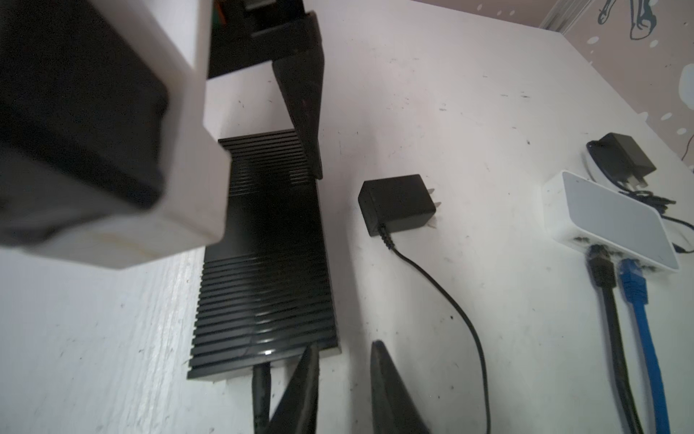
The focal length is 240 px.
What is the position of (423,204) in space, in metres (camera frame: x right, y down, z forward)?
(0.059, -0.006, 0.183)

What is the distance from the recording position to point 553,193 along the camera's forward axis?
23.9 centimetres

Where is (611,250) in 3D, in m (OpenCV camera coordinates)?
(0.232, 0.031, 0.212)

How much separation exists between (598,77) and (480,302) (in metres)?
0.514

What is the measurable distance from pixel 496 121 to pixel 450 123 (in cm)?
6.9

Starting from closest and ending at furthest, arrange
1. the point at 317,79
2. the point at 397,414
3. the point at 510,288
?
the point at 397,414 < the point at 317,79 < the point at 510,288

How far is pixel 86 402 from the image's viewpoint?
11.8cm

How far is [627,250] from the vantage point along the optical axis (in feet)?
0.677

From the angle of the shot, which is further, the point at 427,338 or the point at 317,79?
the point at 427,338

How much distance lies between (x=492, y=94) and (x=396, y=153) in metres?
0.200

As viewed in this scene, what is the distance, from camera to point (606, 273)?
0.199 meters

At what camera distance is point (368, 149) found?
0.776ft

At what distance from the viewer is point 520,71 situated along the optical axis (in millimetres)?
383

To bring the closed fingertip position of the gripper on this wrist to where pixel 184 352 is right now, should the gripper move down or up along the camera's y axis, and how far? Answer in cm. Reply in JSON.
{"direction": "down", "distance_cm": 2.2}

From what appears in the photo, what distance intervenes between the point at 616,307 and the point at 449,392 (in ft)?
0.568

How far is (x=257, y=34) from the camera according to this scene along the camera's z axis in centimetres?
9.1

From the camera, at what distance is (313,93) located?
0.112 m

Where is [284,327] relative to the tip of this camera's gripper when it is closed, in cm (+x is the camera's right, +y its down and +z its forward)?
(-2.7, -0.2, 1.6)

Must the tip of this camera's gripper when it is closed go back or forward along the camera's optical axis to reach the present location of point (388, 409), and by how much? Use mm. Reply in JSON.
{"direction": "back", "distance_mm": 31}

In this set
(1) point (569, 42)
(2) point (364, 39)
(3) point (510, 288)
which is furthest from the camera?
(1) point (569, 42)

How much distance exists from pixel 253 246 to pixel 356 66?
0.854 ft

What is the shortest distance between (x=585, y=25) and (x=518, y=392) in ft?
2.277

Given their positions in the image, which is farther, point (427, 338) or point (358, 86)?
point (358, 86)

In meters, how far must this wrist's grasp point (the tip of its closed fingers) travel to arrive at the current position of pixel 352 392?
0.065

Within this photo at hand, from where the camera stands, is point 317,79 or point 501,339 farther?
point 501,339

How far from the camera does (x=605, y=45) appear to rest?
1.525 ft

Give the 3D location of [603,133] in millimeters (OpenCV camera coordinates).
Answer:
(359, -103, 337)
